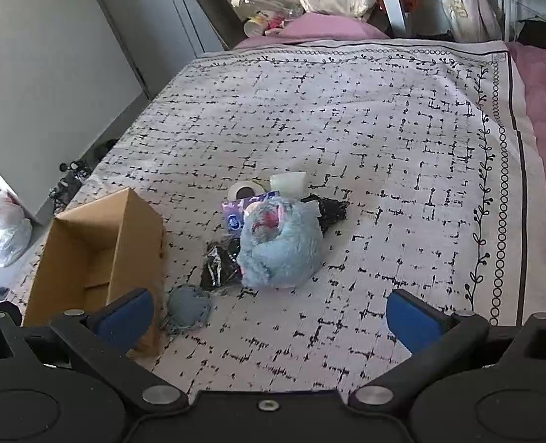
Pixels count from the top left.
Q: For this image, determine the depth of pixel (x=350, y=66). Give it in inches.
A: About 24.6 in.
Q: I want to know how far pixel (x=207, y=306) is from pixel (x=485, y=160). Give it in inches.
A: Roughly 15.4 in.
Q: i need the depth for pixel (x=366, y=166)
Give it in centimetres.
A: Approximately 46.0 cm.
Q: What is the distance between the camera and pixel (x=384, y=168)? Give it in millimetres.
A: Maybe 448 mm.
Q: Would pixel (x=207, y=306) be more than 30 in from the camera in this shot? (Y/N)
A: N
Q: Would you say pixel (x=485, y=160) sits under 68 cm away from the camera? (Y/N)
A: Y
